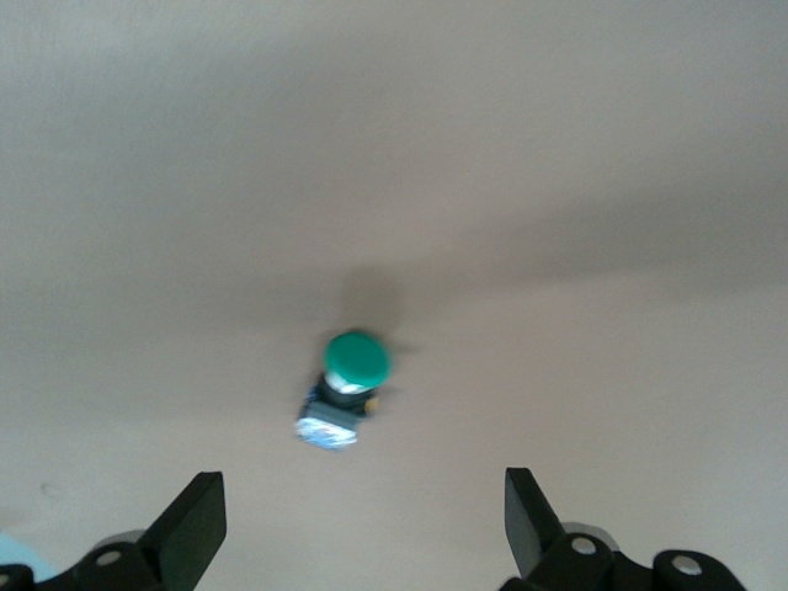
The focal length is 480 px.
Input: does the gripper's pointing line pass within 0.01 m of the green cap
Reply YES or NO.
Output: NO
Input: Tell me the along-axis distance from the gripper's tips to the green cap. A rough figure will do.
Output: 0.11 m
